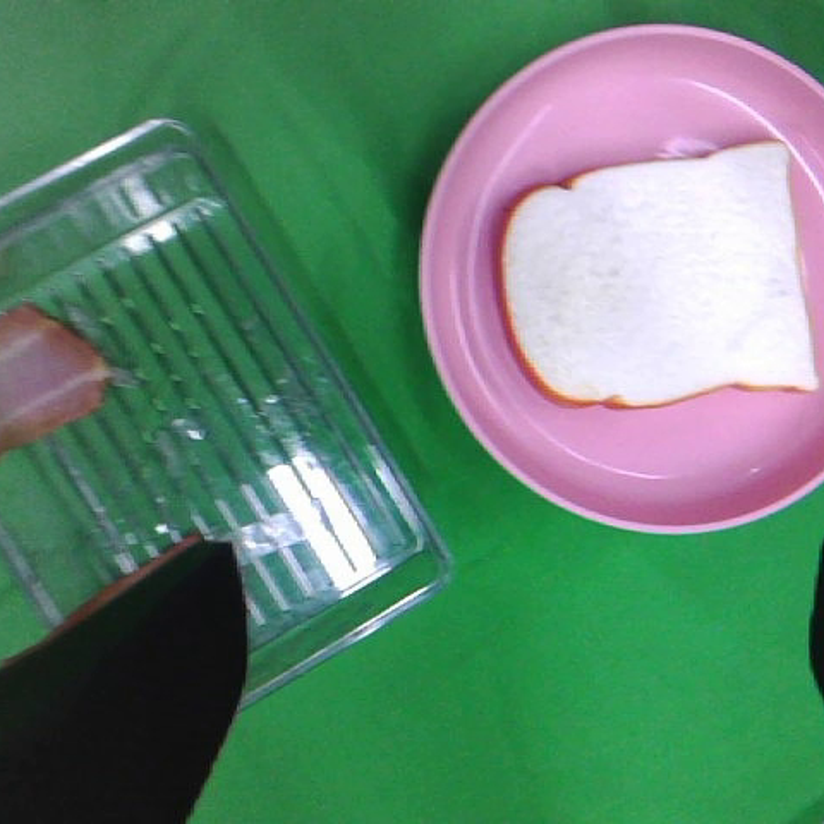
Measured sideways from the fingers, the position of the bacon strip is 19 centimetres left.
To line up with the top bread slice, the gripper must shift right.
